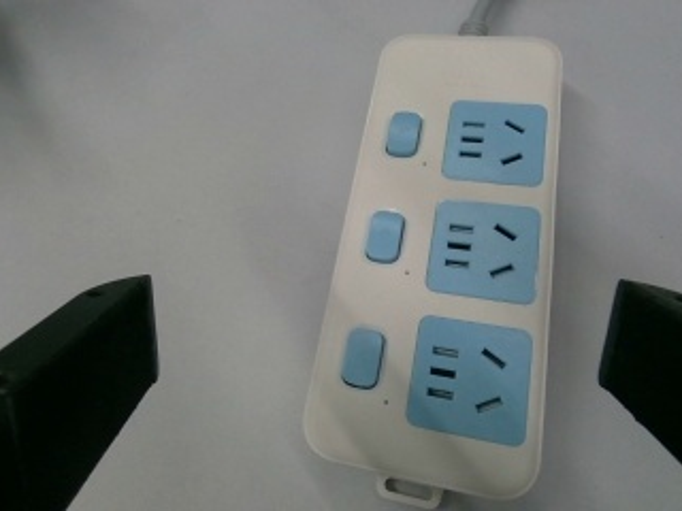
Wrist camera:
[request] Order the spot at 47,446 and the small blue switch at 384,235 by distance to the camera: which is closest?
[reply] The closer one is the spot at 47,446.
[request] The spot at 73,28 — depth, in millimeters?
[reply] The camera is 277 millimetres from the spot at 73,28.
[request] What distance is the spot at 678,69 from the camera at, in millimeters?
[reply] Maybe 197 millimetres.
[request] What's the depth of the spot at 290,45 in this frame, in millimeters?
[reply] Around 240 millimetres.
[request] distance the small blue switch at 384,235 and the spot at 678,69
Give it in millimeters.
[reply] ~150 millimetres
[request] Which is closer to where the photo was taken from, the spot at 124,475 or the spot at 52,64?
[reply] Going with the spot at 124,475.
[request] how far away is the spot at 570,28 from the camera in this shot
Give it in millimeters.
[reply] Roughly 214 millimetres.
